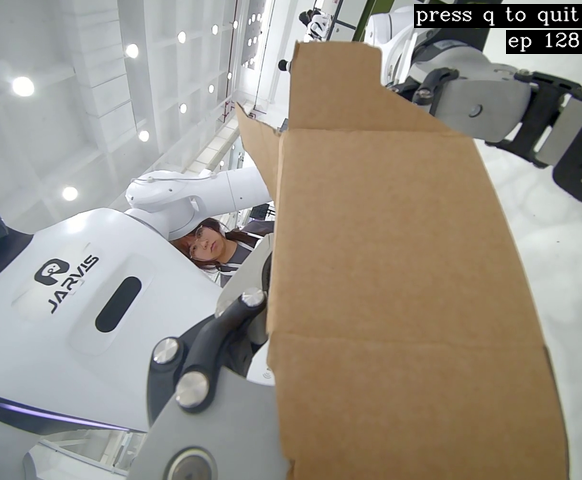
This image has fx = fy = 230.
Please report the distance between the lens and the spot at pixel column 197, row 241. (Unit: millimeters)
876 millimeters
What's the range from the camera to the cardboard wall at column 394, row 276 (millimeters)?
65 millimeters
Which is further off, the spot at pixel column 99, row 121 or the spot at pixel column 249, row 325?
the spot at pixel column 99, row 121
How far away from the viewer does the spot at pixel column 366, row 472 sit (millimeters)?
46 millimeters
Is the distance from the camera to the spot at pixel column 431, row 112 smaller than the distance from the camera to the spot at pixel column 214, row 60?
yes
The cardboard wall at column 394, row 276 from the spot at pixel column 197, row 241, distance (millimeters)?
902 millimeters
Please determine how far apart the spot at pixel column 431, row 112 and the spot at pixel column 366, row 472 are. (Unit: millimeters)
173 millimeters
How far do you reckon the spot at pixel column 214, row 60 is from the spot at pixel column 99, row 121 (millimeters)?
3392 millimeters
